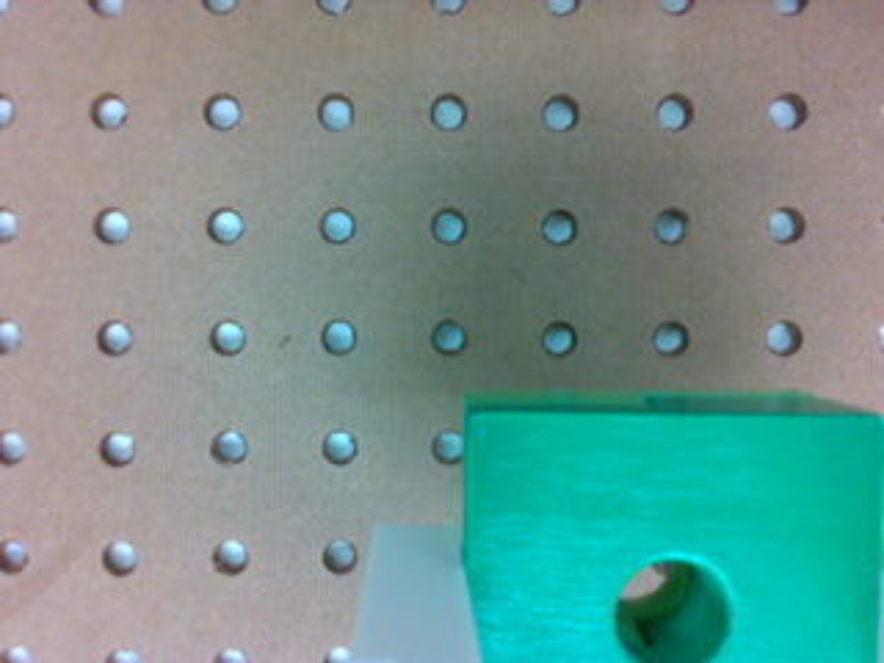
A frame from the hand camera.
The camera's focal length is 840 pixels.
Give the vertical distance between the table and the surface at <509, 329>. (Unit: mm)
0 mm

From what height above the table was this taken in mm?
187 mm

